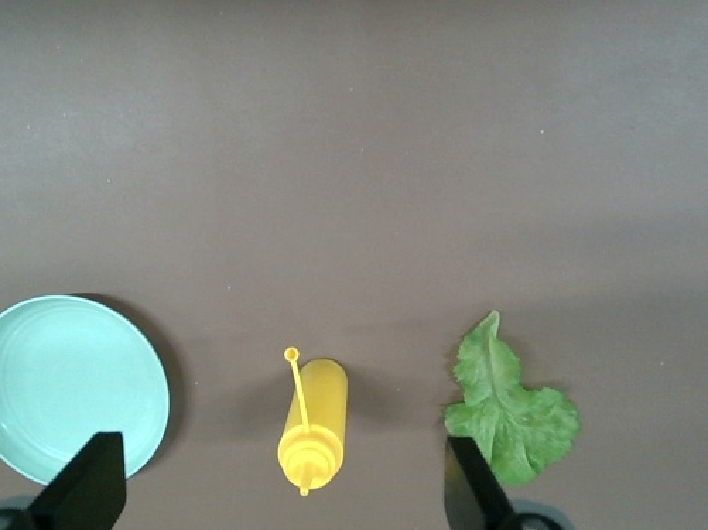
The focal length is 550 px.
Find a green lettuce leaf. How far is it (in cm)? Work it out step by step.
Position in the image: (524, 430)
Endpoints: (458, 354), (548, 464)
Apparent size = √((548 - 458)² + (464 - 354)²) = 142 px
True size ≈ 14.0 cm
Distance from the camera = focal length · true size / apparent size = 550 · 14.0 / 142 = 54.2 cm
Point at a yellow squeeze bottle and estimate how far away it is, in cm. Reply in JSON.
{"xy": [311, 445], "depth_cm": 38.3}
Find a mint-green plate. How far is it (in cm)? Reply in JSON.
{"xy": [62, 371], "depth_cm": 53.8}
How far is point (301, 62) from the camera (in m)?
0.482
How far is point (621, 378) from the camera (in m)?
0.511
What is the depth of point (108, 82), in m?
0.496
